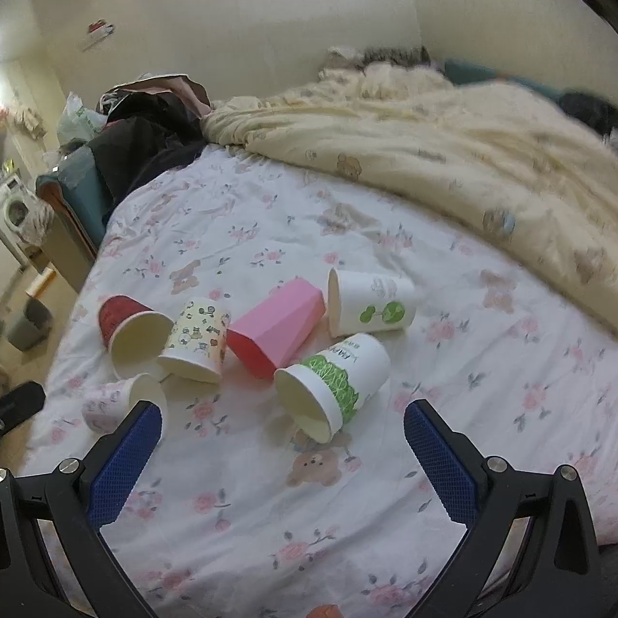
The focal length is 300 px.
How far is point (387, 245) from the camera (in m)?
0.379
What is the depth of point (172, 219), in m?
0.536
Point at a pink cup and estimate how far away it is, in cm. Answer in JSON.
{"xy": [265, 336], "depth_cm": 26.0}
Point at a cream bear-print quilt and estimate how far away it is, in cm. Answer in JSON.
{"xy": [244, 520], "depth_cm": 20.3}
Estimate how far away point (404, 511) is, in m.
0.179
